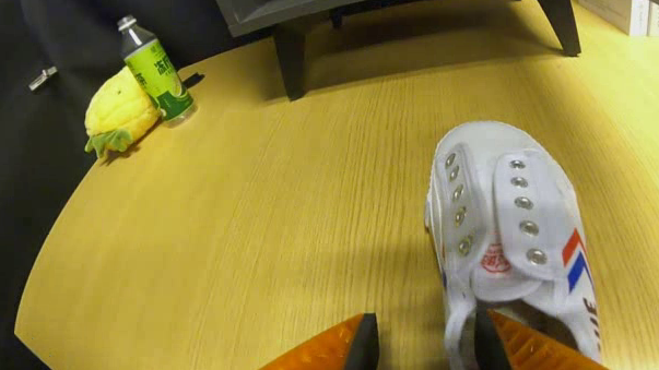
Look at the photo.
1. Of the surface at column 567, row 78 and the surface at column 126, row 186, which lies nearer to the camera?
surface at column 567, row 78
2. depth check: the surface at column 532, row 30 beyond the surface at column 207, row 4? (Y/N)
N.
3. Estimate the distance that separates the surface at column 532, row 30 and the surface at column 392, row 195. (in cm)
35.1
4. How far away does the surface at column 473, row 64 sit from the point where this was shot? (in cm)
36.1
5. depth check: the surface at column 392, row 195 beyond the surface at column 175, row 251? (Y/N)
N.
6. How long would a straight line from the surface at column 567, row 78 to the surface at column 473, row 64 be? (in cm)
11.1
